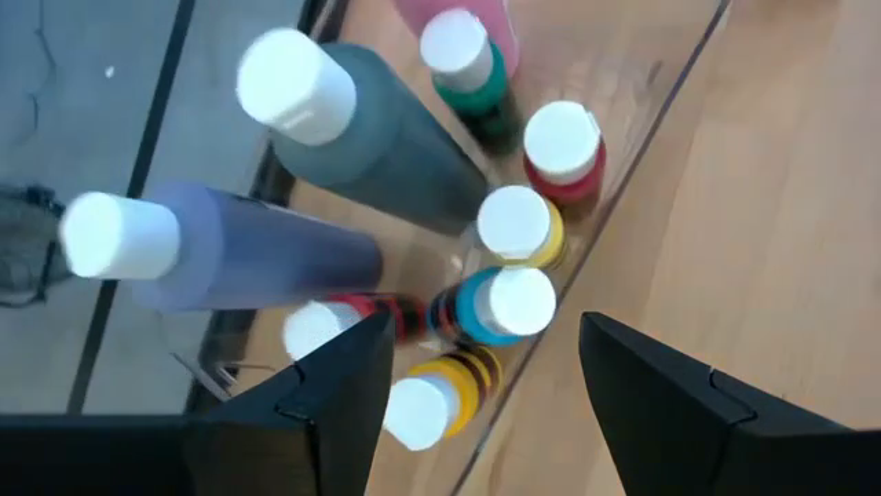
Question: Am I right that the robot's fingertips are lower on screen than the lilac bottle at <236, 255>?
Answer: Yes.

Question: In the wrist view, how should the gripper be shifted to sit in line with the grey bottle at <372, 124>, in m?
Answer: Centering the claw on the grey bottle at <372, 124> means moving it 0.033 m left and 0.045 m up.

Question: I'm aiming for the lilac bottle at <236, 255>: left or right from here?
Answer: The lilac bottle at <236, 255> lies to the gripper's left.

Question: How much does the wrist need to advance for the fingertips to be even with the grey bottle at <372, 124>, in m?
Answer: Depth-wise, along the approach, the grey bottle at <372, 124> lies in front of the fingers by 0.051 m.

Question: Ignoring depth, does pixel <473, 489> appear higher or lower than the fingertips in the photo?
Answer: In the photo, pixel <473, 489> appears lower than the fingertips.

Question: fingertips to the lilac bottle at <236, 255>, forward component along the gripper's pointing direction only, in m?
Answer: Projected onto the approach axis, the distance from the fingertips to the lilac bottle at <236, 255> comes to 0.058 m.

